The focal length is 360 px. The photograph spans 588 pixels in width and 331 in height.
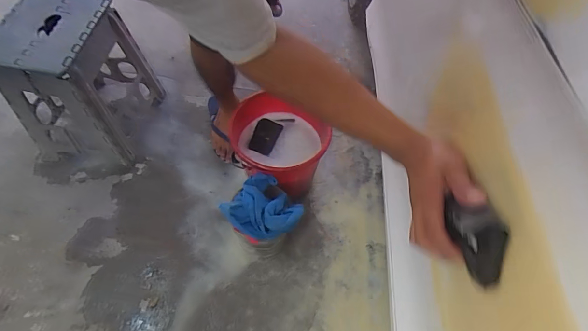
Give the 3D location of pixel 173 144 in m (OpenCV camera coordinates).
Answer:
(-0.405, -0.072, 1.220)

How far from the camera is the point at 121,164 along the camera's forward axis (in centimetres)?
109.3

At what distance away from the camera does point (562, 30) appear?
311 mm

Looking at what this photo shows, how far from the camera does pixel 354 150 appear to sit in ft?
4.075

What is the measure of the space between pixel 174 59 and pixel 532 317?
1389 millimetres

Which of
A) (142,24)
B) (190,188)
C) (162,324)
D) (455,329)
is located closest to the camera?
(455,329)

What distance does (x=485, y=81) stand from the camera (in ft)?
1.369

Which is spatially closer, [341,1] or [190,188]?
[190,188]

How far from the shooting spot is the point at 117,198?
3.567 ft

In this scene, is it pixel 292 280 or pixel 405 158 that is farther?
pixel 292 280

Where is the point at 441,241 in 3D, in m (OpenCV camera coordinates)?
(0.156, 0.081, 0.386)

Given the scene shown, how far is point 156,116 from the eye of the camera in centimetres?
125.1

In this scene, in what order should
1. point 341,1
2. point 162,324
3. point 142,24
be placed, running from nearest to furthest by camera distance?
point 162,324 < point 142,24 < point 341,1

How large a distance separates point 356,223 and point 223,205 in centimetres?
43.8

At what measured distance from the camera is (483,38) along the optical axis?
432 mm

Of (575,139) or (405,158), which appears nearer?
(575,139)

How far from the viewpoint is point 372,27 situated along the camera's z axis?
3.568 ft

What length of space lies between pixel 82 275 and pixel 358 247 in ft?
2.525

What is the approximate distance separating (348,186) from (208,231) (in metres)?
0.459

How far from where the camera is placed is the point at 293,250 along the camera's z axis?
1064mm

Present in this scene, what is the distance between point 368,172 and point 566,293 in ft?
3.051

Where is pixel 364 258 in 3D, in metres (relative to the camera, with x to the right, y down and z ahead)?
(0.204, 0.271, 1.053)

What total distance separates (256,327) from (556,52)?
34.97 inches
